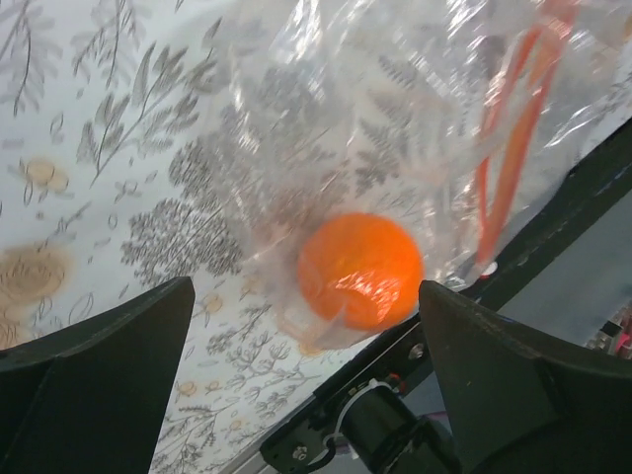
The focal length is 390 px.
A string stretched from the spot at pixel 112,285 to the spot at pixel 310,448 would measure 27.6 centimeters.
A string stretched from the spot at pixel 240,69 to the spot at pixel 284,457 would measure 33.9 centimeters.
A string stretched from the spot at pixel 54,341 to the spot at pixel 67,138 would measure 11.5 centimeters.
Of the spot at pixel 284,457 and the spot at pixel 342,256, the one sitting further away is the spot at pixel 284,457.
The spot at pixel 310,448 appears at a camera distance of 38.2 centimeters.
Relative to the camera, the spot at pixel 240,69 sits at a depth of 19.0 centimeters.
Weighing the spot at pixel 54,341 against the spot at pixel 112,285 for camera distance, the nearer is the spot at pixel 54,341.
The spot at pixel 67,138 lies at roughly 16.6 centimeters from the camera.
